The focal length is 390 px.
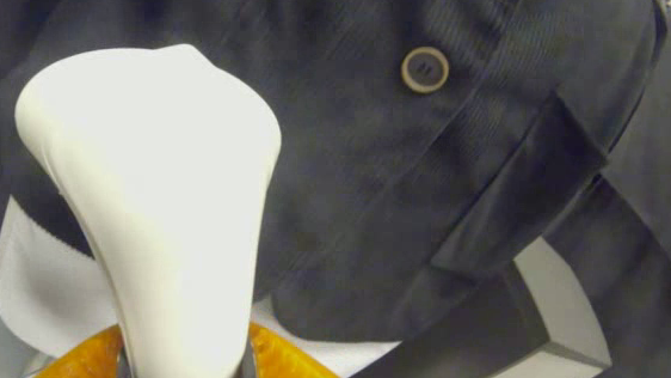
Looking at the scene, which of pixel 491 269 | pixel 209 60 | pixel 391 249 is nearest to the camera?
pixel 209 60

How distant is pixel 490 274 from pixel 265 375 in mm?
220

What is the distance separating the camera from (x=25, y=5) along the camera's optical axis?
0.376 ft

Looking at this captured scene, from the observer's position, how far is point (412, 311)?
0.895 feet

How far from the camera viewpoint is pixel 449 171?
0.693ft

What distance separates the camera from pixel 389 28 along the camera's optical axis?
6.31 inches

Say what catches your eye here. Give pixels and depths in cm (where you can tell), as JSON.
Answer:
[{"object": "dark jacket", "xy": [327, 34], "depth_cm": 15.6}, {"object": "pale box-like stand", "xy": [541, 343]}, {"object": "white garment steamer", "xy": [166, 189]}]

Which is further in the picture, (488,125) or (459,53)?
(488,125)

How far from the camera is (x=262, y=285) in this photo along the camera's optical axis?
8.12 inches

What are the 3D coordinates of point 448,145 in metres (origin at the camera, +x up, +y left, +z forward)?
(0.025, -0.062, 0.200)

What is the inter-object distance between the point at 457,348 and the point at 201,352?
0.918 feet

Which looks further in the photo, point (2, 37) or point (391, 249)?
point (391, 249)

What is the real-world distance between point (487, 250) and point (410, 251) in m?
0.068

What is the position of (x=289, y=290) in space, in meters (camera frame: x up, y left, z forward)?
(-0.068, 0.024, 0.222)

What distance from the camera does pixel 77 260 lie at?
176mm

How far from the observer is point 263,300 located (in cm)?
22.5

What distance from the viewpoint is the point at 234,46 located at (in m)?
0.148
